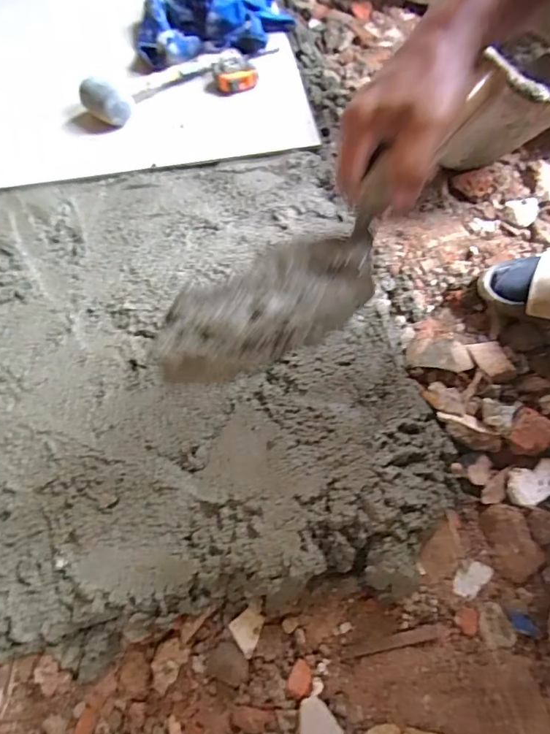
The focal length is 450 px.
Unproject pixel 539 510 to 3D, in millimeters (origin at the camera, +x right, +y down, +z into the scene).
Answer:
(287, 155, 502)

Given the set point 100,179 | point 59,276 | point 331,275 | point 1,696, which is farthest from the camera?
point 100,179

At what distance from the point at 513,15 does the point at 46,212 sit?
636 mm

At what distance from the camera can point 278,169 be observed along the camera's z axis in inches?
27.42

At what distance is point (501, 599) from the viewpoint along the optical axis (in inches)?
18.78

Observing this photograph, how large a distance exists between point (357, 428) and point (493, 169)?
49.0 centimetres

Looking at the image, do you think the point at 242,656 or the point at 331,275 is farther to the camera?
the point at 242,656

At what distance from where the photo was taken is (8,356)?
1.846ft

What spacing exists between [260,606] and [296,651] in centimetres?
5.7

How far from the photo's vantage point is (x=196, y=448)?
1.695 feet

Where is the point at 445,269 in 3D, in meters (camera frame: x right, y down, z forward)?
(0.243, -0.141, 0.642)

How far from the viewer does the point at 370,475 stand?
1.602ft

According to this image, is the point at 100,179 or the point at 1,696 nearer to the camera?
the point at 1,696

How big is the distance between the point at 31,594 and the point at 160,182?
1.884 feet

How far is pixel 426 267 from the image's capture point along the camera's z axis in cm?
64.3

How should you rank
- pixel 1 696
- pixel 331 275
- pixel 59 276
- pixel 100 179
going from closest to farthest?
pixel 331 275 → pixel 1 696 → pixel 59 276 → pixel 100 179

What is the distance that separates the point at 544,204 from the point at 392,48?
1.508 feet

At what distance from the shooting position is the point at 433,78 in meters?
0.267

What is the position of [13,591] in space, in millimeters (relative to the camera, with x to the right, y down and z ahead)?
(-260, 221, 446)

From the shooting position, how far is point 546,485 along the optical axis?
0.515 meters

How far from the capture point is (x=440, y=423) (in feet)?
1.753

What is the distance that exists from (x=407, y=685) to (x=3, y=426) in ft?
1.689

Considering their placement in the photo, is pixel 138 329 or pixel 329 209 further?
pixel 329 209
